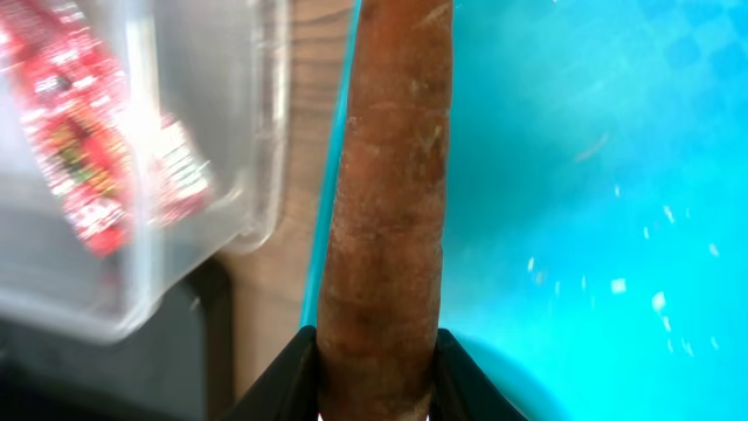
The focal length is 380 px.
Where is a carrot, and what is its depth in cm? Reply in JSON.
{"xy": [378, 317], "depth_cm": 7.9}
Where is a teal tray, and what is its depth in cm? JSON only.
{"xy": [596, 287], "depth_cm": 19.9}
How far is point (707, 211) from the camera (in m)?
0.18
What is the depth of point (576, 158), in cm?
18.3
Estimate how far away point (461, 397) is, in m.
0.06
